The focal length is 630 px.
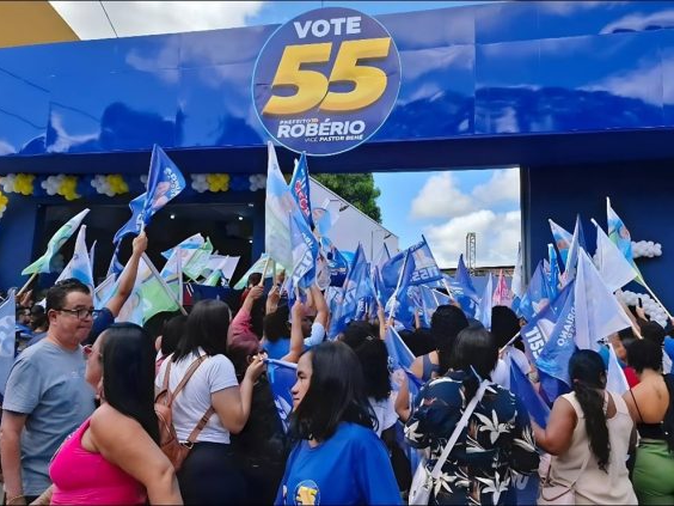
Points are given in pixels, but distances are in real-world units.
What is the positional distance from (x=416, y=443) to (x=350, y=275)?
3670 millimetres

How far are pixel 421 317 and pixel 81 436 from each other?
19.5ft

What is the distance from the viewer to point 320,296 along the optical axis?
4693 mm

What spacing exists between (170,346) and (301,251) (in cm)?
127

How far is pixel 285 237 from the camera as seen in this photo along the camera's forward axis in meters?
4.87

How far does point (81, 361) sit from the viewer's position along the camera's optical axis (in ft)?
11.4

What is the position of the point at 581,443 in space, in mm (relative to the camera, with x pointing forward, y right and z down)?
(3300, 1290, 1003)

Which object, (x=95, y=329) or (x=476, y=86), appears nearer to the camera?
(x=95, y=329)

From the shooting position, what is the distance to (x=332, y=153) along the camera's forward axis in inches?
392

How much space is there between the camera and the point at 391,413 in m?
4.19

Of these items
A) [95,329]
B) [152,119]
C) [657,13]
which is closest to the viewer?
[95,329]

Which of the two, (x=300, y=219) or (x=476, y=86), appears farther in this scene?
(x=476, y=86)

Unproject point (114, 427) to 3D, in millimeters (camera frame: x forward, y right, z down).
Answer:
(2344, -830, 650)

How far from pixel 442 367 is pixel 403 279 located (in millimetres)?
3409

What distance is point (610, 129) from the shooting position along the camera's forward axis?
28.3 feet

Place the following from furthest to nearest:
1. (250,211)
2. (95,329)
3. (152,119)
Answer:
1. (250,211)
2. (152,119)
3. (95,329)

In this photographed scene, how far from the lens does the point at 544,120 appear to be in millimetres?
8910

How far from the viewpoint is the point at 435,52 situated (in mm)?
9642

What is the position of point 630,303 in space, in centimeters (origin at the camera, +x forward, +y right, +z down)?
(910, 427, 73)

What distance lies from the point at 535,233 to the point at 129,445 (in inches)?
358

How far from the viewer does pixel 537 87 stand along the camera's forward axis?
902cm

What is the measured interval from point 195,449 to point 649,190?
8.90 meters
